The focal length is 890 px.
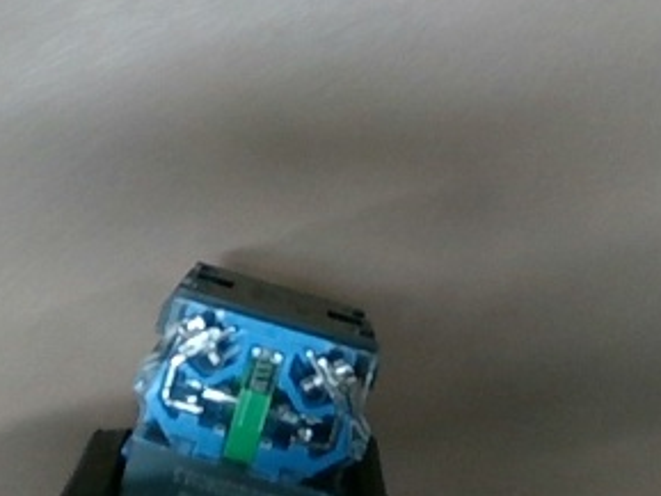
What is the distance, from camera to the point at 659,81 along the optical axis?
17.1 centimetres

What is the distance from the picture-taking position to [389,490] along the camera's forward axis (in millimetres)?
189

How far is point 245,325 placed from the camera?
0.14 metres

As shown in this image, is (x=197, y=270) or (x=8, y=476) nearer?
(x=197, y=270)

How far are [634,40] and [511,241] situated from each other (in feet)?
0.15

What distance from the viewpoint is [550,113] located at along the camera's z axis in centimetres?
17.2

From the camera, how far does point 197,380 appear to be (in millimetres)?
144

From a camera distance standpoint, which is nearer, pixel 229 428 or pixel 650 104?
pixel 229 428

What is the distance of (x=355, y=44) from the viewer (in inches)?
6.61

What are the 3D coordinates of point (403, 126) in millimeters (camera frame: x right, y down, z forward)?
(14, -24, 172)

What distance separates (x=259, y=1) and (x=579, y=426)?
0.350 ft

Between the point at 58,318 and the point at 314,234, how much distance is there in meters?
0.05

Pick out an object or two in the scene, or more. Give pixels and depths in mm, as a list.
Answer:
- held button [255,417]: 144 mm

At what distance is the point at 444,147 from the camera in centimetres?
17.3

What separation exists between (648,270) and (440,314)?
0.04 m

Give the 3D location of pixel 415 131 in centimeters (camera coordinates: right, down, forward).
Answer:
(1.6, -2.3, 17.2)

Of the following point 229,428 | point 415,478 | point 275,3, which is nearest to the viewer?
point 229,428

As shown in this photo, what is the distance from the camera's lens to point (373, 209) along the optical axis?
0.17 meters
